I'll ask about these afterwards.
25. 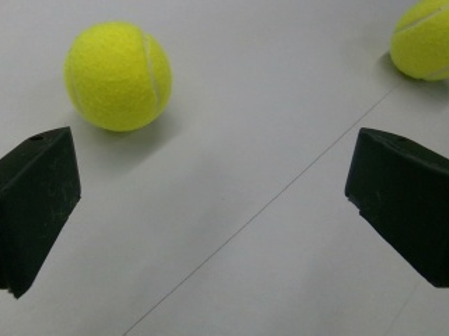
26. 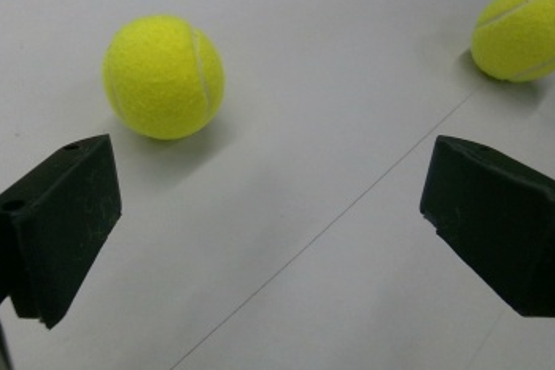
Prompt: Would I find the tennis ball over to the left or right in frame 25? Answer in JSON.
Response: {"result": "left"}

